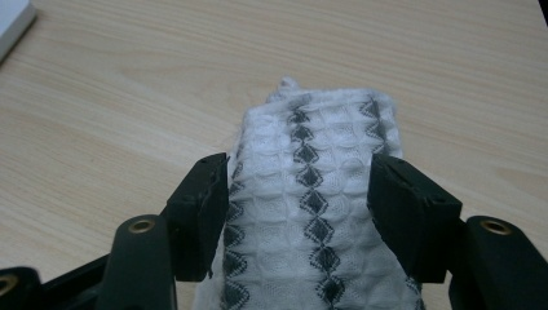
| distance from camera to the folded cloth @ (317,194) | 9.4 cm |
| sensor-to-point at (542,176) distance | 15.8 cm |
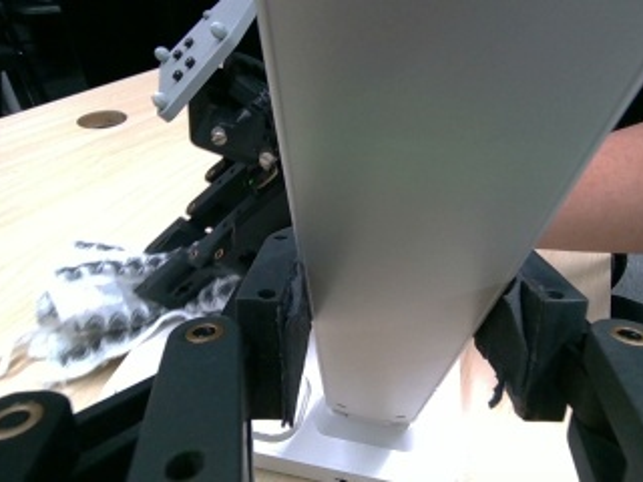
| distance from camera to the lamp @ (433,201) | 6.3 cm |
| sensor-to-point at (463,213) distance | 6.4 cm |
